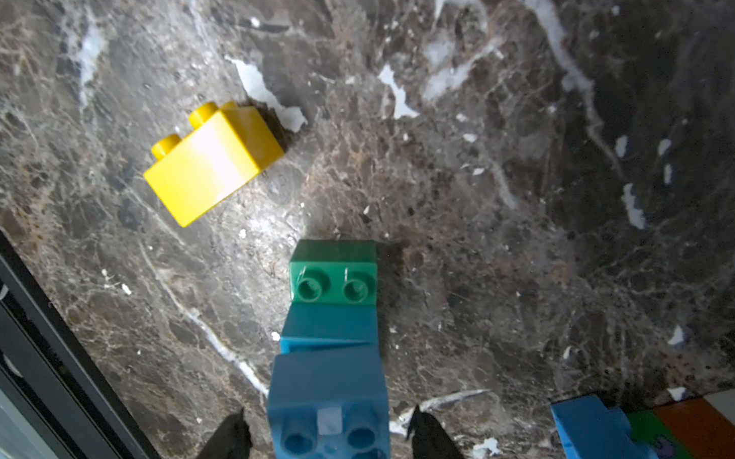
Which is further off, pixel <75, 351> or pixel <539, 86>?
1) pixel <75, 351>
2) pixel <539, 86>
1
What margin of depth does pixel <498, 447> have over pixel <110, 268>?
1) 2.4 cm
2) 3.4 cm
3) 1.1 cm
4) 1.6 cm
2
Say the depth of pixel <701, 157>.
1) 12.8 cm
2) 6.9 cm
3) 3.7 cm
1
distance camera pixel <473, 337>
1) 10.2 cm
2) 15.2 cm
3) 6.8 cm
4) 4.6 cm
2
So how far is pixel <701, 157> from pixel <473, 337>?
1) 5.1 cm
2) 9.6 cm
2
